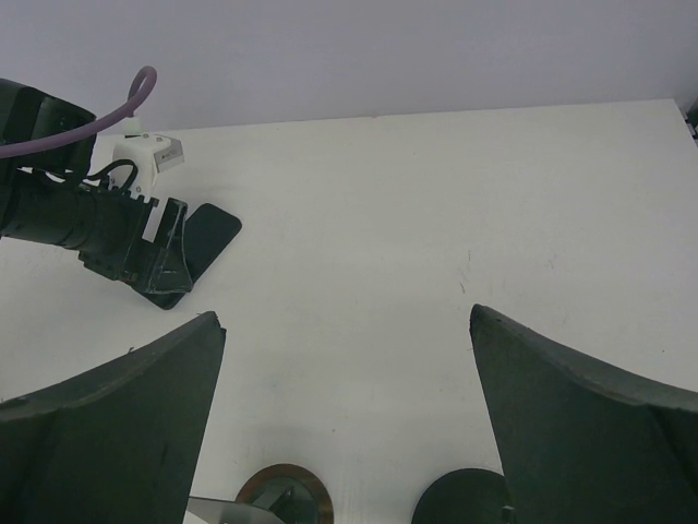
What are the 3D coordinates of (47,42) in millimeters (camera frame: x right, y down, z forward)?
(-403, -300, 561)

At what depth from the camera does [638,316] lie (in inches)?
16.56

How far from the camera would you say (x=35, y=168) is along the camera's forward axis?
32.9 cm

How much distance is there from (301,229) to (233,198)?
0.386 ft

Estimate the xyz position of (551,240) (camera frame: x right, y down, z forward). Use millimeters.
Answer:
(227, -31, 478)

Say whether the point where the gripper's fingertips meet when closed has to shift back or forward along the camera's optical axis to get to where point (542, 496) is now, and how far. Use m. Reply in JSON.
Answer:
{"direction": "back", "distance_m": 0.054}

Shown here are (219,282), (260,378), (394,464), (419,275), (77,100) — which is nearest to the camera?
(394,464)

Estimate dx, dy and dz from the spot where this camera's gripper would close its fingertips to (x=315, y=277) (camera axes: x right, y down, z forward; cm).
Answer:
(-3.9, -0.6, 34.9)

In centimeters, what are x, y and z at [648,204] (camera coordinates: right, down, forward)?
(34.2, -7.2, 48.4)

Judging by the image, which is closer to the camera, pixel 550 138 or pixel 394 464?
pixel 394 464

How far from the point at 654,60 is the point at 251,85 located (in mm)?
521

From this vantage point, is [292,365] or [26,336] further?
[26,336]

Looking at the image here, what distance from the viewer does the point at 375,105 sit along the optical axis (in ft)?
1.997

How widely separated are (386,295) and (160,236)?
0.244 m

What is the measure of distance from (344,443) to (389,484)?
2.14 inches

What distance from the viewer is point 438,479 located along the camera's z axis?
1.209ft

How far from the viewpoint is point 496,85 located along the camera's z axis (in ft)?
1.855

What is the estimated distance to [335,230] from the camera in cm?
52.9

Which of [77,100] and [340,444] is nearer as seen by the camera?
[340,444]

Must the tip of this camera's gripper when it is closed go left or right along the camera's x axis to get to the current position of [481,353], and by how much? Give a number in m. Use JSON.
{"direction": "right", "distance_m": 0.044}

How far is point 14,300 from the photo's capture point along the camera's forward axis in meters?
0.547

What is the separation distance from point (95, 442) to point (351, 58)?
1.850 feet

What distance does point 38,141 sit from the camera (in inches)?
12.33

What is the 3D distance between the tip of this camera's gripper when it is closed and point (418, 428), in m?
0.289

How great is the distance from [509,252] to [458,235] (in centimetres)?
6.1

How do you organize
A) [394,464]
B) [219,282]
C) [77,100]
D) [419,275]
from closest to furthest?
[394,464] → [419,275] → [219,282] → [77,100]

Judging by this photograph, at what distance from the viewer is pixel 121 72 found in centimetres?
59.1
